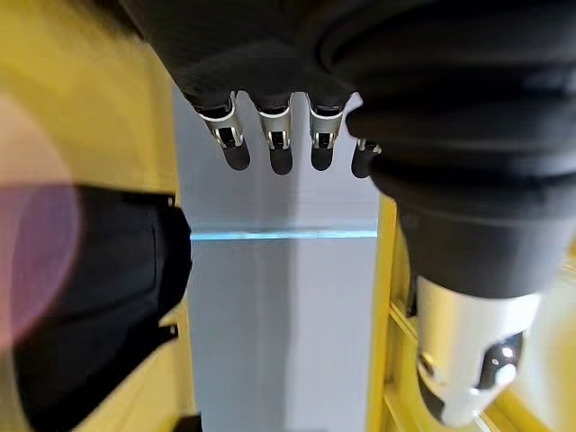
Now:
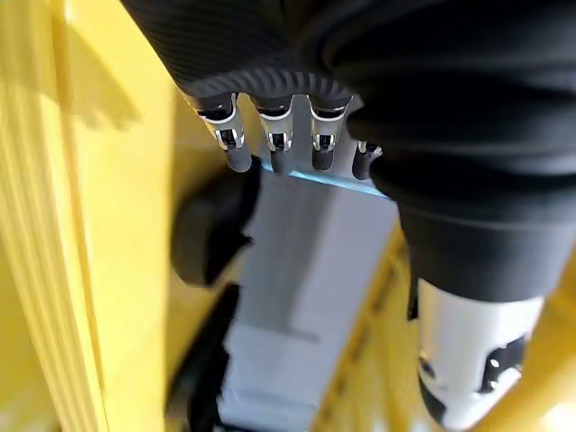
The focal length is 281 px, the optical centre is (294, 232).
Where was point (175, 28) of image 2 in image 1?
on the gripper
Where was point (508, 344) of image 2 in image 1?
on the gripper
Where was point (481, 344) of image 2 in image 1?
on the gripper
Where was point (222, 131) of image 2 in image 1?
on the gripper
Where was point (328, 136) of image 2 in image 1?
on the gripper
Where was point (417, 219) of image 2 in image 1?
on the gripper
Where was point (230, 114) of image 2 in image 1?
on the gripper
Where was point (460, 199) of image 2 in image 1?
on the gripper
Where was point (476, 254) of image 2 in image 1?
on the gripper
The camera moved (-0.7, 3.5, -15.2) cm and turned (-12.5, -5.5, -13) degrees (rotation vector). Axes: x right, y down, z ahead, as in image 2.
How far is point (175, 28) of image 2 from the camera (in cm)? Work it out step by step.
In image 1: it moves with the camera, so can't triangulate
Depth: about 6.9 cm
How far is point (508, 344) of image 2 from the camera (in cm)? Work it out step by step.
In image 1: it moves with the camera, so can't triangulate
Depth: about 6.4 cm
